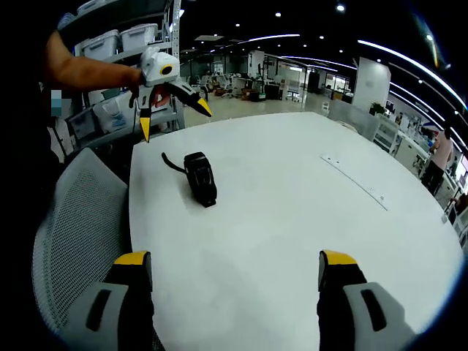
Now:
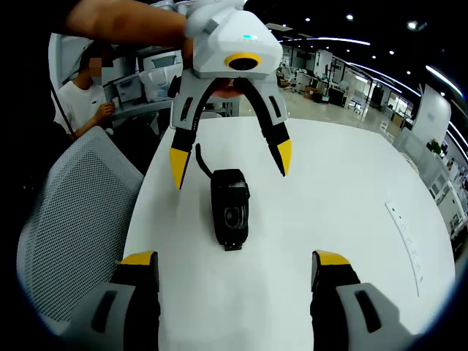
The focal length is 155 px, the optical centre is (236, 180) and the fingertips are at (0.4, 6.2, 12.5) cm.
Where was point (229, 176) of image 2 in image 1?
[197, 156]
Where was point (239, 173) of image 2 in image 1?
[201, 153]
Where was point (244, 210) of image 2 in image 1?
[209, 172]
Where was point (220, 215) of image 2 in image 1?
[193, 179]
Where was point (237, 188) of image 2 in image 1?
[201, 159]
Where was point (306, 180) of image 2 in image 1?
[252, 157]
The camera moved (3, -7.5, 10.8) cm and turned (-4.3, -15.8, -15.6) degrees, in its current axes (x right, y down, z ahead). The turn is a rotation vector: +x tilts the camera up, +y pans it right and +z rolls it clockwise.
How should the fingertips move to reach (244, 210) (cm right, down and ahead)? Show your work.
Match in image 1: (209, 172)
Lens distortion: small
Without the rotation = (209, 172) rotated by (4.3, 15.8, 15.6) degrees = (256, 159)
Shift in y = 159 - 210 = -51 px
Pixels from centre = 159 - 180 = -21 px
Depth = (focal length * move down - pixels from centre * move ahead) / shift = (155 * (-7.5) - (-21) * 10.8) / (-51) = (-1162.5 - (-226.8)) / (-51) = -935.7 / (-51) = 18.3 cm
Right of the camera = (x - centre x) * depth / focal length = (244 - 236) * 18.3 / 155 = 0.9 cm
Down from the camera = (y - centre y) * depth / focal length = (210 - 180) * 18.3 / 155 = 3.5 cm
From the fingertips = (right, down, depth) - fingertips = (0.9, 3.5, 18.3) - (0.4, 6.2, 12.5) = (0.5, -2.7, 5.8) cm
Would closing now pinch that exact spot? no
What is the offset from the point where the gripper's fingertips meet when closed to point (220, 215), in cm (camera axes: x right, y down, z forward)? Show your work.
Match in image 1: (193, 179)
Lens distortion: small
Without the rotation = (193, 179) rotated by (4.3, 15.8, 15.6) degrees = (240, 162)
Shift in y = 162 - 215 = -53 px
Pixels from centre = 162 - 180 = -18 px
Depth = (focal length * move down - pixels from centre * move ahead) / shift = (155 * (-7.5) - (-18) * 10.8) / (-53) = (-1162.5 - (-194.4)) / (-53) = -968.1 / (-53) = 18.3 cm
Right of the camera = (x - centre x) * depth / focal length = (220 - 236) * 18.3 / 155 = -1.9 cm
Down from the camera = (y - centre y) * depth / focal length = (215 - 180) * 18.3 / 155 = 4.1 cm
From the fingertips = (right, down, depth) - fingertips = (-1.9, 4.1, 18.3) - (0.4, 6.2, 12.5) = (-2.3, -2.1, 5.8) cm
Would closing now pinch that exact spot? no
